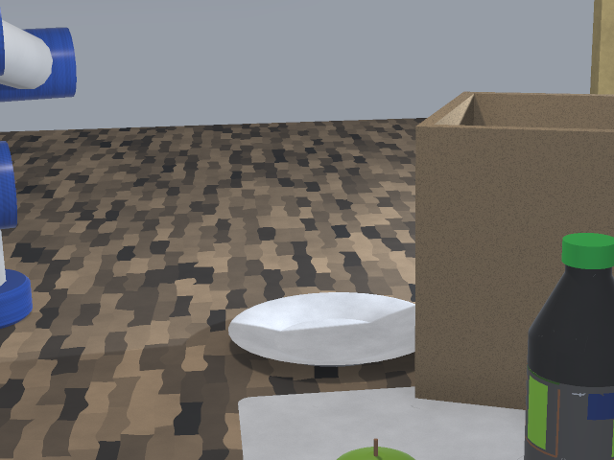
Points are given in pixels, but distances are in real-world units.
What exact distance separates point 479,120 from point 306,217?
502mm

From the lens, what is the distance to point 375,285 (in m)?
1.147

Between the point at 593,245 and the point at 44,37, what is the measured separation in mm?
873

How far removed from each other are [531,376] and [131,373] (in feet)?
1.368

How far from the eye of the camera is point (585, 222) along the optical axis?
2.556 ft

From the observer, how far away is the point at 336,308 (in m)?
1.046

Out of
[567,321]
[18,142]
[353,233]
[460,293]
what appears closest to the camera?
[567,321]

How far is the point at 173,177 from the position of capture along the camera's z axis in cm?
171.6

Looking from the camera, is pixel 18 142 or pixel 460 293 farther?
pixel 18 142

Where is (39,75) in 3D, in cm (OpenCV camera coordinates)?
(-31.1, -18.0, 124.3)

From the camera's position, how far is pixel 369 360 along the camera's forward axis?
0.894 meters

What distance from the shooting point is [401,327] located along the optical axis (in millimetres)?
995

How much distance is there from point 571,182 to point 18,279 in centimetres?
57.6

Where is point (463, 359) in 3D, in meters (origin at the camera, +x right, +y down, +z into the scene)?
(0.123, 0.102, 0.836)

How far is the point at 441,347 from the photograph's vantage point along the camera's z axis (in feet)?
2.753

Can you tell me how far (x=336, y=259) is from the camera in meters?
1.246
